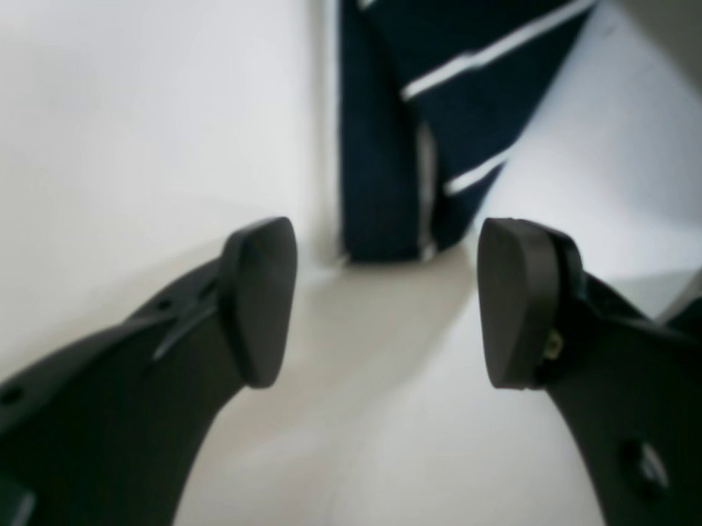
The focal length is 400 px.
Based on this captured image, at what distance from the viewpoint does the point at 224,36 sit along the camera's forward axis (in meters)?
0.104

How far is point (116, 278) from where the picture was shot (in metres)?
0.117

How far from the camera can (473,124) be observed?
4.15 inches

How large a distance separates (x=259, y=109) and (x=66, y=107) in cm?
4.9

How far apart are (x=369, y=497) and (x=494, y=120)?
120 mm

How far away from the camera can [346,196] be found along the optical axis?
111 millimetres

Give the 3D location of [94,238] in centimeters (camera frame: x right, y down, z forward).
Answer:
(-6.8, -0.7, 11.5)

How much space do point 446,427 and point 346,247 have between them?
2.53 inches

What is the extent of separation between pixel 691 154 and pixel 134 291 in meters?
0.162

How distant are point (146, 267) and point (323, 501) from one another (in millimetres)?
88

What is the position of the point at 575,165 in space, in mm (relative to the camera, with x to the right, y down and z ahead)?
(64, -28, 106)

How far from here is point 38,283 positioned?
0.387ft

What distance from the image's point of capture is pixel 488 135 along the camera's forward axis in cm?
10.6

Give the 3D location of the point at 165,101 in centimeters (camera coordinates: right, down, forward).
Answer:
(-4.7, -4.2, 10.8)

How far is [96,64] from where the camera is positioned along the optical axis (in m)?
0.108

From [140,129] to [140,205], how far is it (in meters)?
0.020

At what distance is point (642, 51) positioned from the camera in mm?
99

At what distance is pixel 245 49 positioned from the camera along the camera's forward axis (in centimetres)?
10.5
